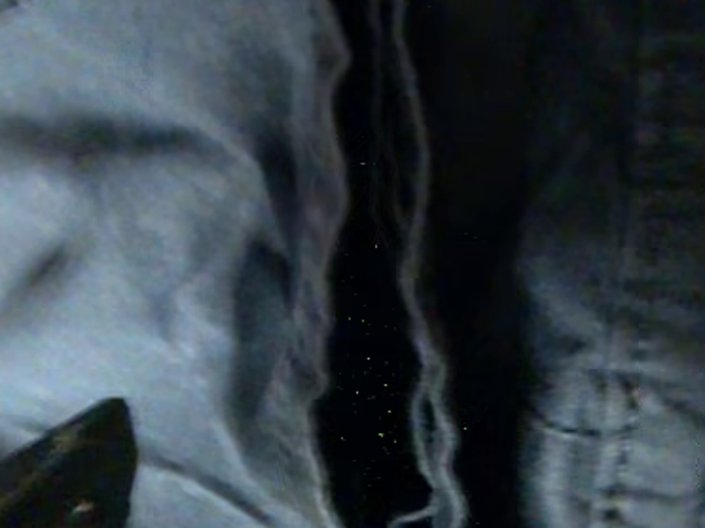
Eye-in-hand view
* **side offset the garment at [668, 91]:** 0.035 m right.
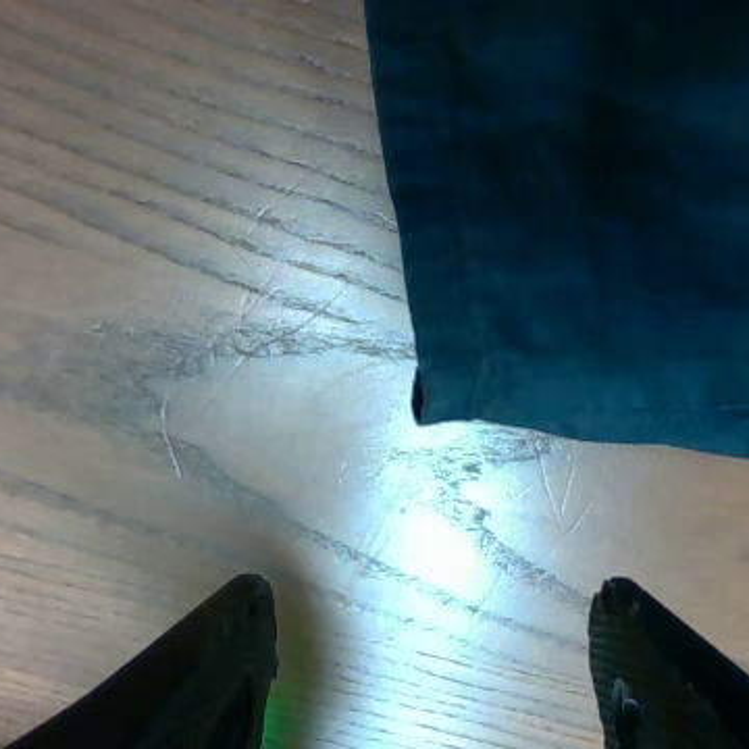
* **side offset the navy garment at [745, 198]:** 0.069 m right.
